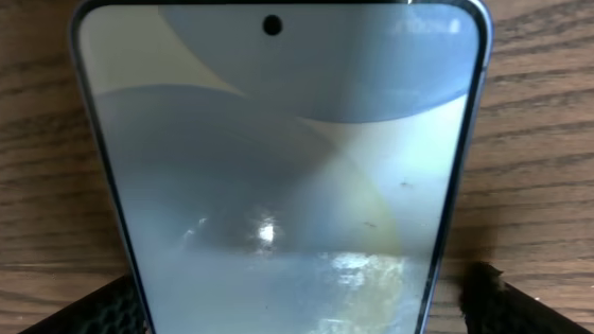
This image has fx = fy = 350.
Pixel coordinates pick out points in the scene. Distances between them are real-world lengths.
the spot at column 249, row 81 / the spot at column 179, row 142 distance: 20 mm
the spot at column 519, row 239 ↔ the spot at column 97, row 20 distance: 107 mm
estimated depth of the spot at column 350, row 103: 66 mm
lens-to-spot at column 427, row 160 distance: 71 mm
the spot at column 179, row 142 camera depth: 71 mm
